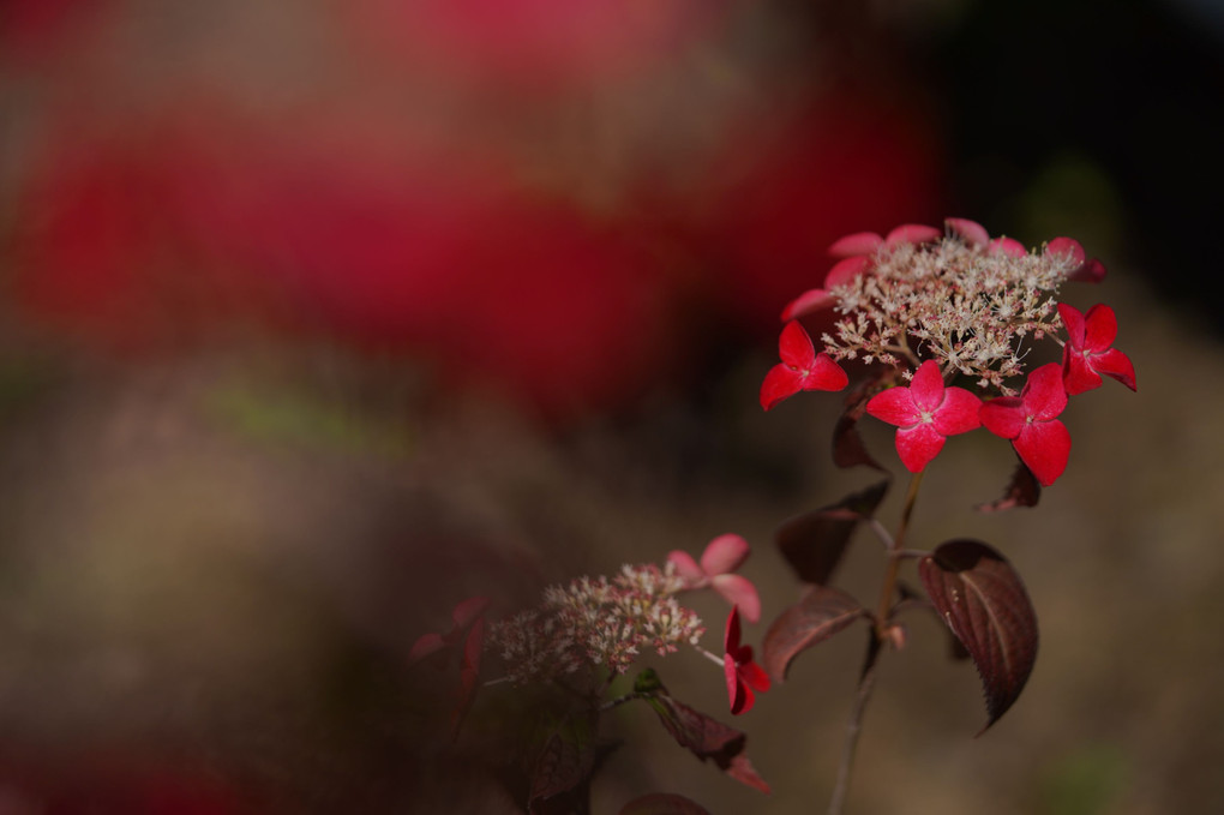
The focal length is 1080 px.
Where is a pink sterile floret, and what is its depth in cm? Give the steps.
Pixel: (1035, 423)
Opposite edges: (1029, 375), (1044, 486)
Size in the image = sqrt((1044 - 1029)^2 + (486 - 375)^2) = 112 px
Real size: about 2.4 cm
Depth = focal length * real size / size in the image = 1080 * 2.4 / 112 = 23.1 cm
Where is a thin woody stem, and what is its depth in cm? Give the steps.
Pixel: (874, 648)
Opposite edges: (835, 813), (916, 473)
Size in the image = sqrt((916 - 835)^2 + (813 - 473)^2) = 350 px
Real size: about 9.6 cm
Depth = focal length * real size / size in the image = 1080 * 9.6 / 350 = 29.6 cm
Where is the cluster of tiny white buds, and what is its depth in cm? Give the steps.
Pixel: (949, 309)
Opposite edges: (837, 321), (1054, 301)
Size in the image = sqrt((1054 - 837)^2 + (321 - 301)^2) = 218 px
Real size: about 5.1 cm
Depth = focal length * real size / size in the image = 1080 * 5.1 / 218 = 25.3 cm
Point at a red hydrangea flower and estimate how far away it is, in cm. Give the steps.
Pixel: (925, 415)
Opposite edges: (880, 420), (975, 395)
Size in the image = sqrt((975 - 880)^2 + (420 - 395)^2) = 98 px
Real size: about 2.1 cm
Depth = focal length * real size / size in the image = 1080 * 2.1 / 98 = 23.1 cm
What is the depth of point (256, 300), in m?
0.295
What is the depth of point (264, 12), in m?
0.297
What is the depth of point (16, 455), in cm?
25.6
